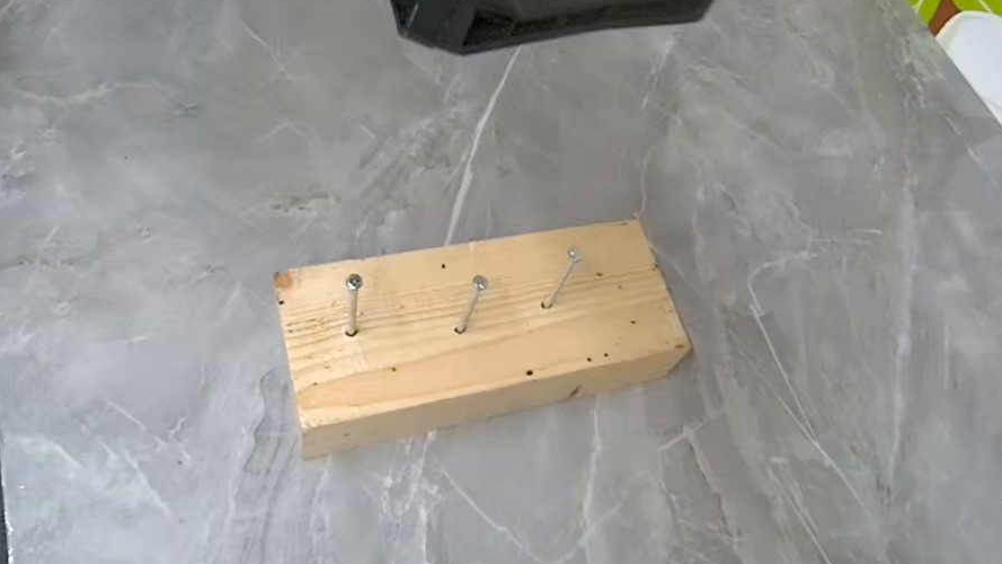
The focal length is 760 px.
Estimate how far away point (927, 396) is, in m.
0.462
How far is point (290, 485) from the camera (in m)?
0.363
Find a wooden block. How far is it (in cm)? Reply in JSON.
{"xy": [399, 380], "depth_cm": 35.5}
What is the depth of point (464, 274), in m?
0.389
